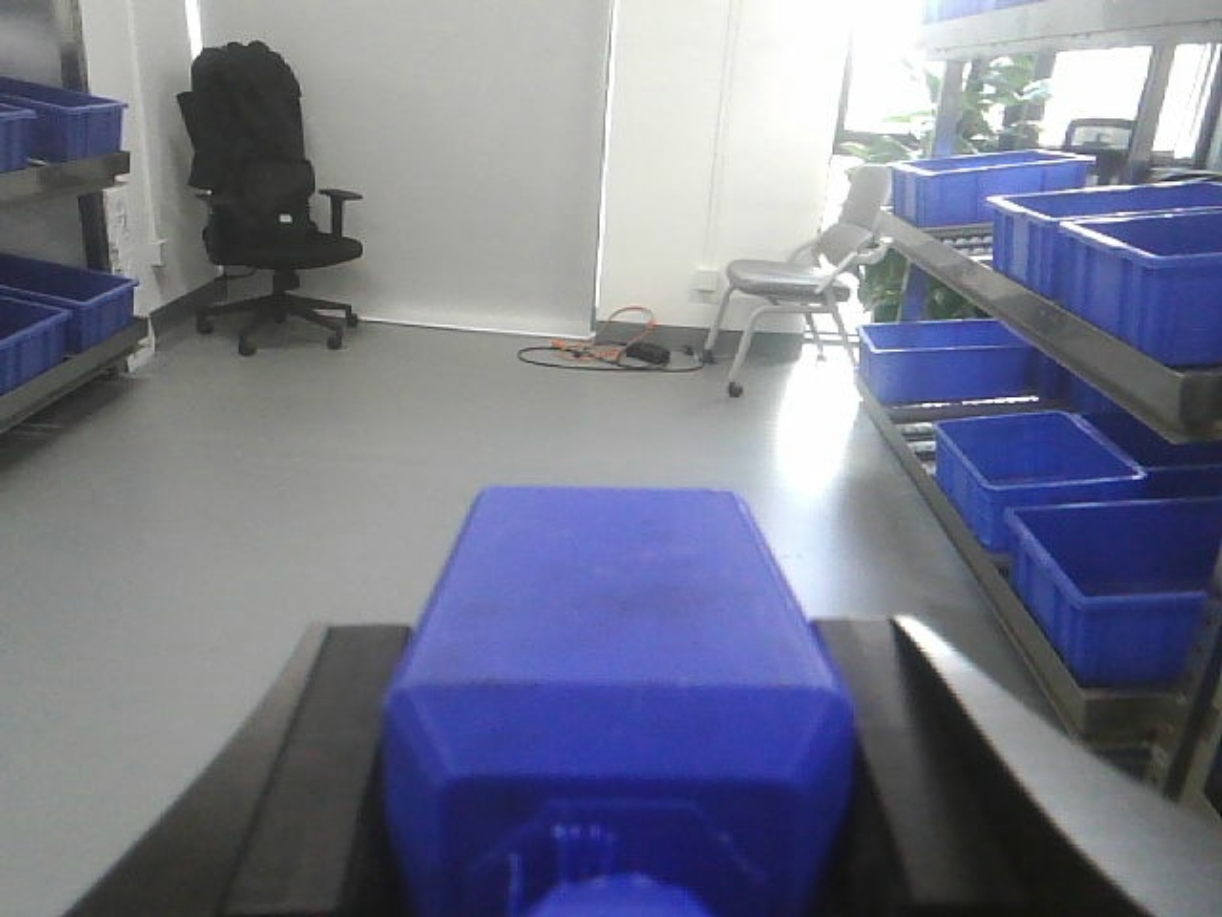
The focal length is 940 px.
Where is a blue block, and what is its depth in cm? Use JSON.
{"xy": [617, 702], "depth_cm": 7.7}
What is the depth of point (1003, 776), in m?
0.094
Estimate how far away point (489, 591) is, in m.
0.094
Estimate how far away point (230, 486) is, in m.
2.548
